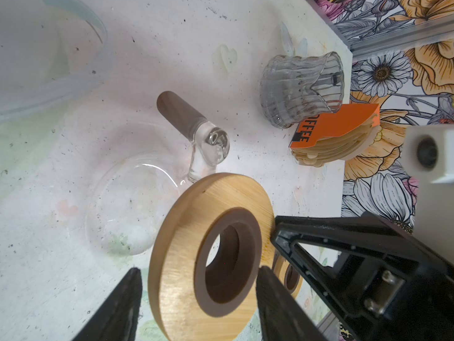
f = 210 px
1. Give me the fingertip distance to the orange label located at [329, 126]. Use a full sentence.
The distance from the fingertips to the orange label located at [329, 126] is 38.5 cm.
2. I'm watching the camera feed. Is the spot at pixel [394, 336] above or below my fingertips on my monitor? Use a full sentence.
In the shot, the spot at pixel [394, 336] is below the fingertips.
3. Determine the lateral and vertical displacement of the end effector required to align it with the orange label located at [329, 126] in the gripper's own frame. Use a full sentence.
To line the gripper up with the orange label located at [329, 126] in its own frame, it should move 23.9 cm to the right and 3.1 cm down.
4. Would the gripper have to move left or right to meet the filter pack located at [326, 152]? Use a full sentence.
In the photo, the filter pack located at [326, 152] is found to the right of the gripper.
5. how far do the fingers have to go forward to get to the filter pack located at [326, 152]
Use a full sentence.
For the fingertips to be even with the filter pack located at [326, 152], the arm must advance 30.0 cm.
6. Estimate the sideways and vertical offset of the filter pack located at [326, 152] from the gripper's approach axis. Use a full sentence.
The sideways and vertical offset from the gripper's axis to the filter pack located at [326, 152] is 24.5 cm to the right and 7.8 cm down.
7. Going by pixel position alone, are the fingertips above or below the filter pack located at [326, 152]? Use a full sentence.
In the picture, the fingertips are below the filter pack located at [326, 152].
